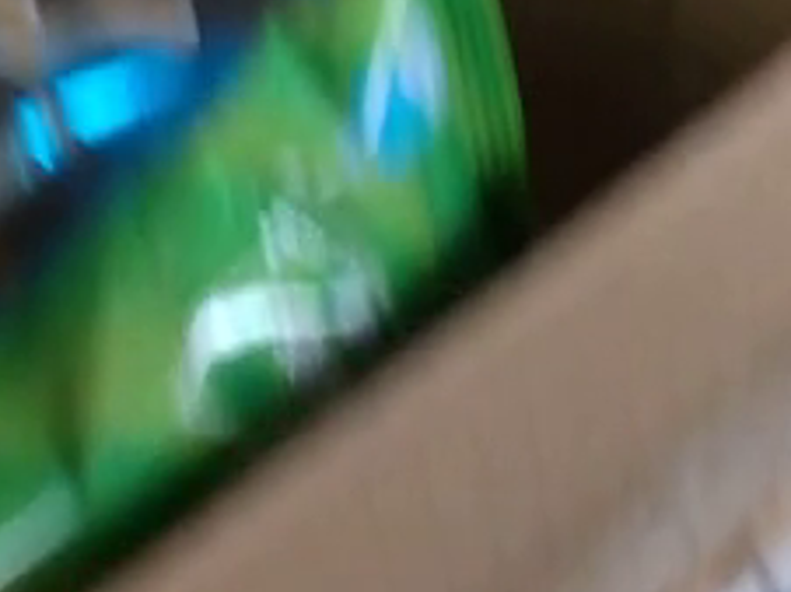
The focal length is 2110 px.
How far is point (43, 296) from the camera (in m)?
0.274
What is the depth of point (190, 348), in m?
0.266
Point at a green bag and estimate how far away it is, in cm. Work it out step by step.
Location: (348, 187)
Edge pixels: (4, 305), (187, 498)
Size in the image = sqrt((187 - 4)**2 + (498 - 305)**2) = 266 px
True size ~ 3.5 cm
Depth = focal length * true size / size in the image = 2110 * 3.5 / 266 = 27.8 cm
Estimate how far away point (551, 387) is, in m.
0.268
